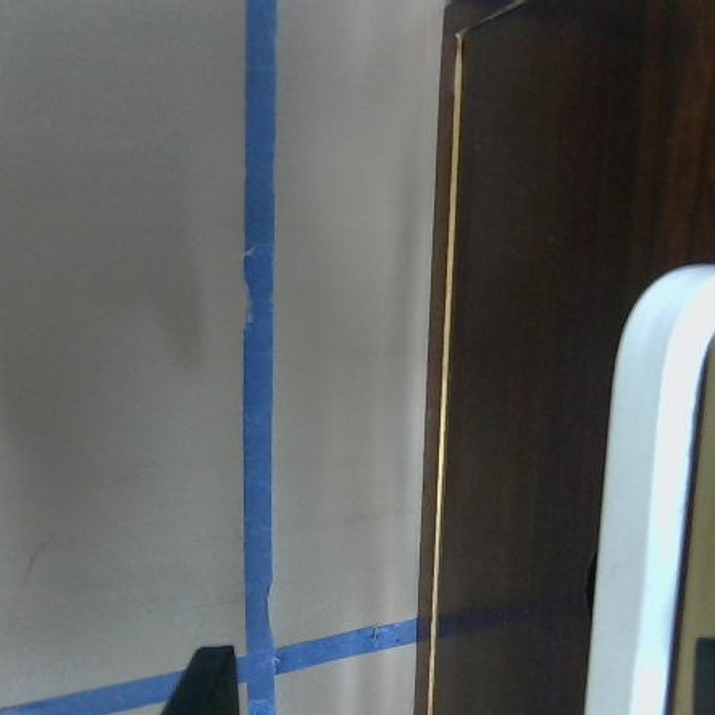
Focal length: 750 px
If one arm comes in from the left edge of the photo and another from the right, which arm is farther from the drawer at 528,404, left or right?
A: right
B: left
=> B
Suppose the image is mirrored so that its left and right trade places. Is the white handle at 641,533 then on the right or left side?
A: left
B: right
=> A
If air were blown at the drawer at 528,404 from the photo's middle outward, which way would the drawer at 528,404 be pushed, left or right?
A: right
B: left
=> A
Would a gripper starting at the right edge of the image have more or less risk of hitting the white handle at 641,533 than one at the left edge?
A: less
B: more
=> B
